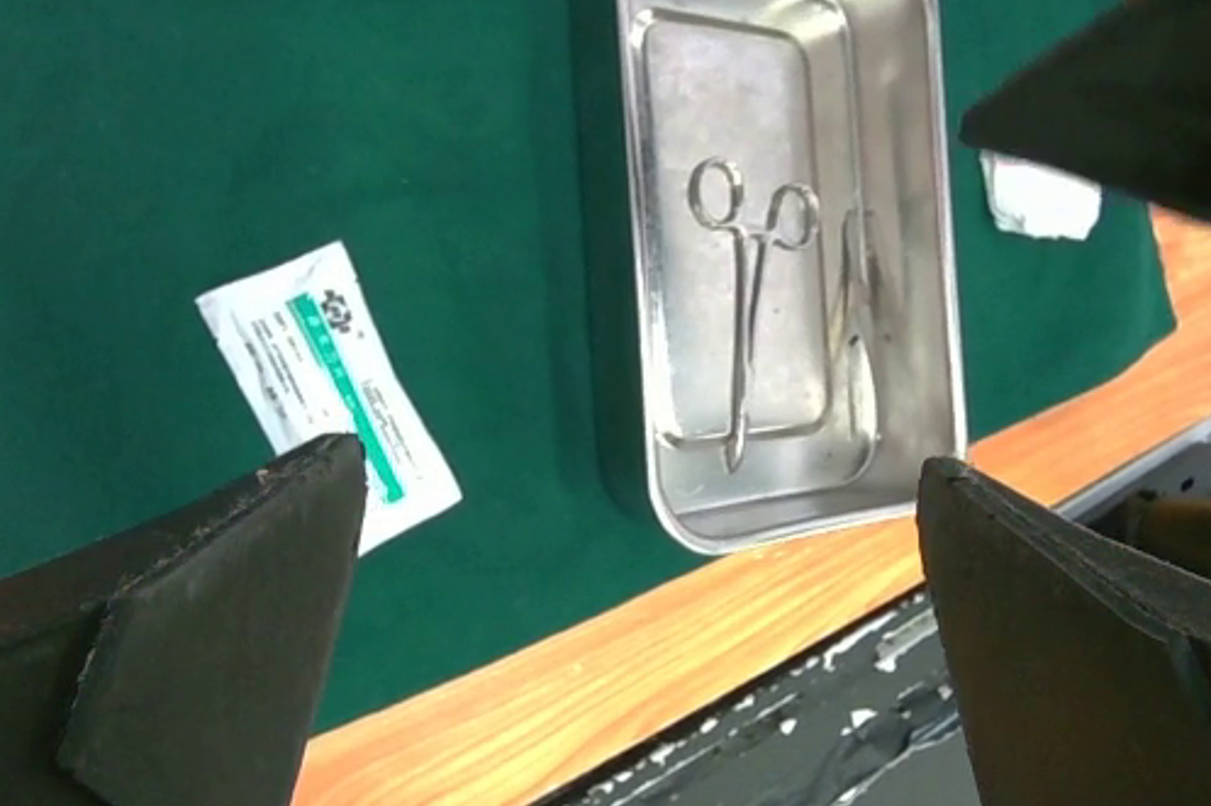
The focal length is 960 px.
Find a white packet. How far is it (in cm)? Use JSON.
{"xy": [293, 329], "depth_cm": 29.1}
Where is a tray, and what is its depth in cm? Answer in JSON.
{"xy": [780, 25], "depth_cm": 40.8}
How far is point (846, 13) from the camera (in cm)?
42.6
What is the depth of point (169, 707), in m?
0.09
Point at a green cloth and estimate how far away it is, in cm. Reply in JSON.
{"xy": [174, 37], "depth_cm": 27.7}
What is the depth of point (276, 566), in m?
0.12
